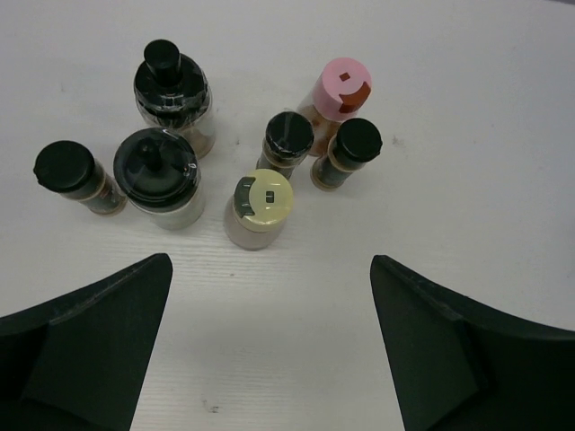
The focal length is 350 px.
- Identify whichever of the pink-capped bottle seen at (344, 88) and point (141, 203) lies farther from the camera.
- That's the pink-capped bottle seen at (344, 88).
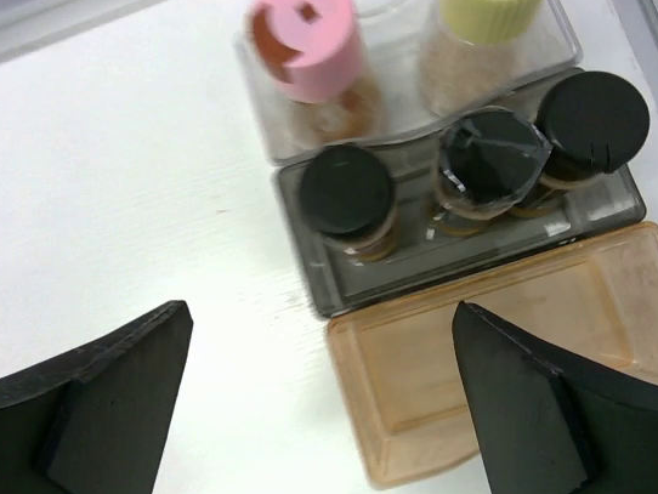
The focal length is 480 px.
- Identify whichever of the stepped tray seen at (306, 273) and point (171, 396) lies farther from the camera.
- That's the stepped tray seen at (306, 273).
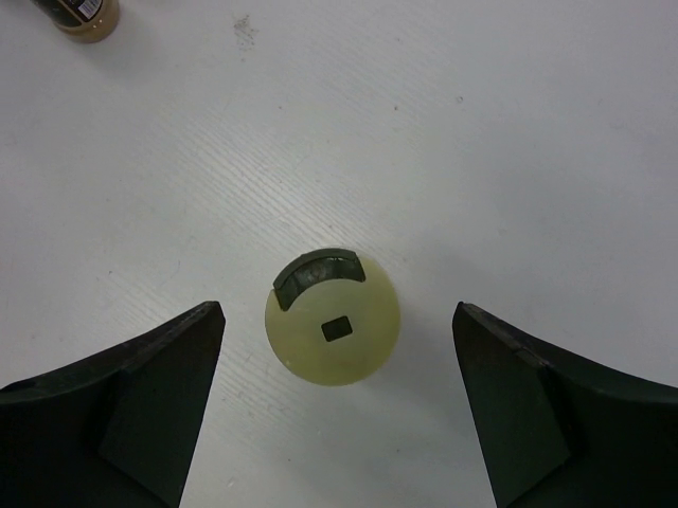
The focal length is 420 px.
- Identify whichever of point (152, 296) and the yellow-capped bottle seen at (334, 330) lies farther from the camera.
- That's point (152, 296).
